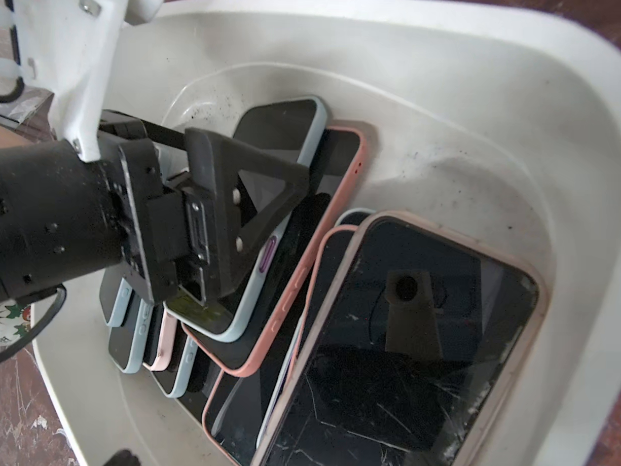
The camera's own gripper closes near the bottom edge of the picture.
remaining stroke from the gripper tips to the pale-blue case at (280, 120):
169 mm
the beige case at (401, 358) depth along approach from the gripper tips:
60 mm
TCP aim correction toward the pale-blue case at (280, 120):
Right by 4 mm, then up by 69 mm
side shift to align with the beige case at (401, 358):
Right by 58 mm
